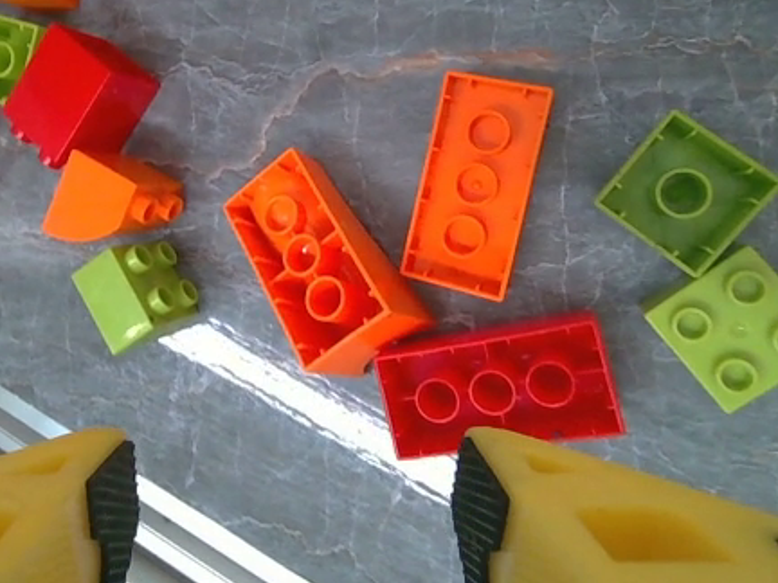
> Placing cropped thumbnails of the lime brick near (735, 322) and the orange slope brick near (343, 301) side by side in their original left-to-right order, which would be at the right end, the lime brick near (735, 322) or the orange slope brick near (343, 301)?
the lime brick
> Which horizontal direction in the image must a gripper holding the orange slope brick near (343, 301) go to deliver it to the lime brick near (735, 322), left or right?
right
